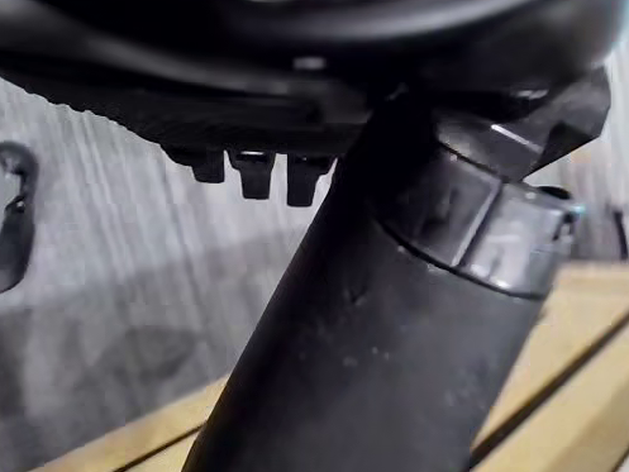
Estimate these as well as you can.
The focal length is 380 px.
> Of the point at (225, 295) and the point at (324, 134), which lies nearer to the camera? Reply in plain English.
Pretty sure it's the point at (324, 134).
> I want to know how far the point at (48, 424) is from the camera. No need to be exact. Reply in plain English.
It's about 53 cm away.
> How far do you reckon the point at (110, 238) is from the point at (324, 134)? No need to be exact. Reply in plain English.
I'd say 59 cm.
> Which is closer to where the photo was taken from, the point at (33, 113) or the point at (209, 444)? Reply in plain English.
It's the point at (209, 444).
